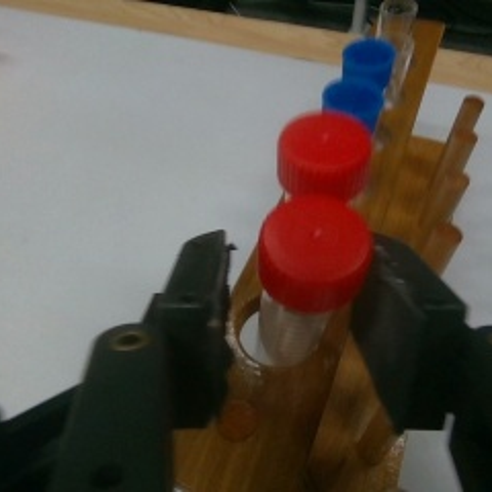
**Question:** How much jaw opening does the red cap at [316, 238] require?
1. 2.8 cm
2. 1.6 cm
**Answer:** 2. 1.6 cm

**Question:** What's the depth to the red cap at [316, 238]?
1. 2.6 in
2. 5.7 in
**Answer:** 1. 2.6 in

